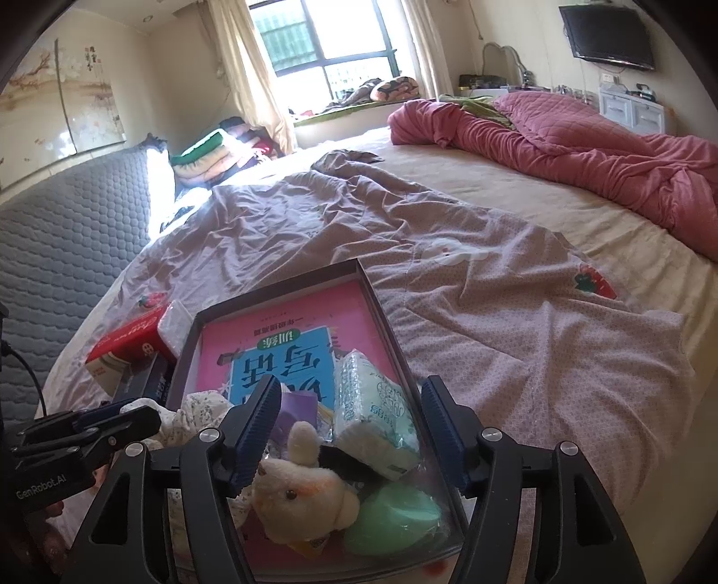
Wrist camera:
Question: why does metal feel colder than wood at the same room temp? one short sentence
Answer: Metal conducts heat away from your skin faster than wood does.

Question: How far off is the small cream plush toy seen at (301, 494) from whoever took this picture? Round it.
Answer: 4in

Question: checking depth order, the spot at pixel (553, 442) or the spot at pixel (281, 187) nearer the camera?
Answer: the spot at pixel (553, 442)

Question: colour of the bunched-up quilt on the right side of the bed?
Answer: Pink

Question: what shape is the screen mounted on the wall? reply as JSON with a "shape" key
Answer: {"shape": "rectangular"}

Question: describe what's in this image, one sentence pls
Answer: A gripper is held over a shallow box of small items, including a plush toy and a tissue pack, on a bed in a sunlit bedroom.

